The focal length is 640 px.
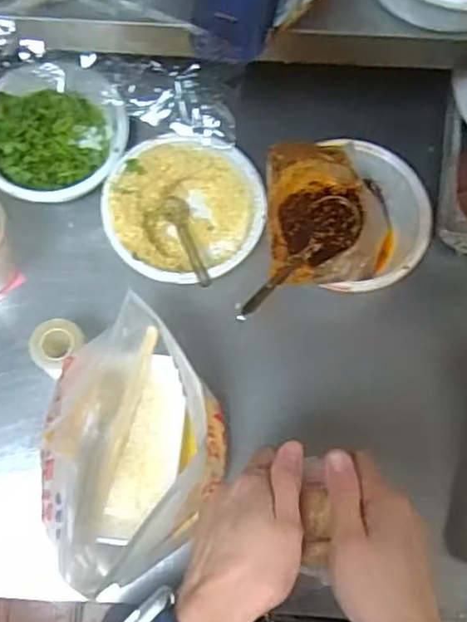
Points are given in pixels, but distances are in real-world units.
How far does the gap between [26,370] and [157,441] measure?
19.7 cm

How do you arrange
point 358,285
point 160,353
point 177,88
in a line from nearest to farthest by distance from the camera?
1. point 177,88
2. point 160,353
3. point 358,285

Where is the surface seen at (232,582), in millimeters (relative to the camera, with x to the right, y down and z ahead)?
(-1, 160, 384)

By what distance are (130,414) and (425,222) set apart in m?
0.366

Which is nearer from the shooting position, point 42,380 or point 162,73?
point 162,73

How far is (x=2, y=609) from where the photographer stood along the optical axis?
51.16 inches

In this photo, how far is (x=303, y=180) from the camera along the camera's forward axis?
2.324 ft

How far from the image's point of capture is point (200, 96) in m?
0.519

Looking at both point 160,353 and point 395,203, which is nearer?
point 160,353

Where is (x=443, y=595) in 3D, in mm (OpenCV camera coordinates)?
(198, 272, 638)

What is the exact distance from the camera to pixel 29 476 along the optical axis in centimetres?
64.4

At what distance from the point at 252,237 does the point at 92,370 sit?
0.228 metres

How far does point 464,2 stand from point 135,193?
0.354 m

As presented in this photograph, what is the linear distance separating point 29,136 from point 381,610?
59.6 cm

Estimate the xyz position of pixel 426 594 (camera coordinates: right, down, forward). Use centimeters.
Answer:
(11.5, 17.1, 40.3)

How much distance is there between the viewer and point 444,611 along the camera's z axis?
63.5cm

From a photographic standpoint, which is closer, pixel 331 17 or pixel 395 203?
pixel 331 17

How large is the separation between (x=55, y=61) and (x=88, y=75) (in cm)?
3.1

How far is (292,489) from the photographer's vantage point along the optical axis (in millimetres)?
425

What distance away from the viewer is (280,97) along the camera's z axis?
853mm

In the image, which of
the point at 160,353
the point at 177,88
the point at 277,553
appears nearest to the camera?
the point at 277,553

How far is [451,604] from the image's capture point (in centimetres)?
63.4

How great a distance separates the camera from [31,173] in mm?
708
